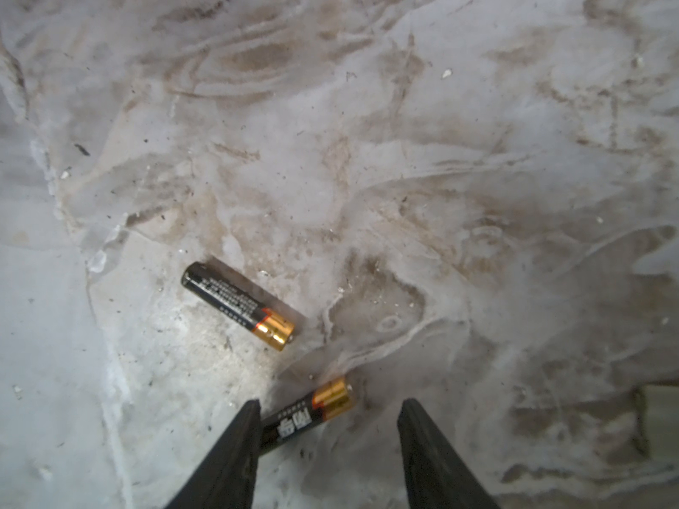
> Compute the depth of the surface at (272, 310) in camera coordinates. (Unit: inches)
4.0
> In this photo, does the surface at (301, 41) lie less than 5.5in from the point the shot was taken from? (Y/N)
Y
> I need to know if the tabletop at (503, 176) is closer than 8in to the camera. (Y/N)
Y
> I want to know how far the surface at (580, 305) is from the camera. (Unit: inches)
4.2
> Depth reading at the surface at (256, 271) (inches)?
4.3
